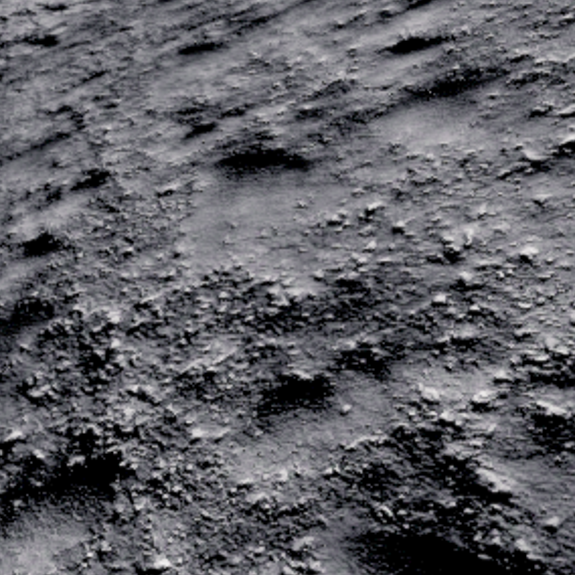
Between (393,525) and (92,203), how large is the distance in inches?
194

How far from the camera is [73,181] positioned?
24.0 ft

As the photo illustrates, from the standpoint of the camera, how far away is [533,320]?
3190 millimetres

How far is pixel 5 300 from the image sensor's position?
19.2 feet

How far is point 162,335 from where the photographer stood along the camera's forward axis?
4435mm

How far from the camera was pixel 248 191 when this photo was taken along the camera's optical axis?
17.7ft

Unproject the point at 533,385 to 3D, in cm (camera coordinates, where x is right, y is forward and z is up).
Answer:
(112, 293, -44)

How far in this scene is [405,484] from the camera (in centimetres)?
285

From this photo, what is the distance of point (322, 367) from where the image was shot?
357 cm

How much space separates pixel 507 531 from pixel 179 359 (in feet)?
7.58

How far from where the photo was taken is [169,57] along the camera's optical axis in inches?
370

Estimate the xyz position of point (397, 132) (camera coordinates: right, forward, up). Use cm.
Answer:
(87, 508, 122)

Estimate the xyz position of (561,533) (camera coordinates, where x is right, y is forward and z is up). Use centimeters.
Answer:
(103, 244, -92)

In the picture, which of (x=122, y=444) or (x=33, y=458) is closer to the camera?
(x=122, y=444)

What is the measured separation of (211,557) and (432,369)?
54.6 inches

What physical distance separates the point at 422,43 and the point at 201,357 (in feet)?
12.7

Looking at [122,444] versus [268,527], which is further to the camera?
[122,444]

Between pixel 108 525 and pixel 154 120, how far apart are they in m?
5.36

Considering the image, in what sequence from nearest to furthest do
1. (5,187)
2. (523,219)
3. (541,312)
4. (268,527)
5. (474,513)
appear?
1. (474,513)
2. (268,527)
3. (541,312)
4. (523,219)
5. (5,187)

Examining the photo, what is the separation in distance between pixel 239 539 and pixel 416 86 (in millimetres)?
4057

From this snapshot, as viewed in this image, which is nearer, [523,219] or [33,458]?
[523,219]

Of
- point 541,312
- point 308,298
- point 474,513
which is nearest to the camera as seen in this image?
point 474,513

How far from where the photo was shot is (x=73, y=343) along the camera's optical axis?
4852 mm
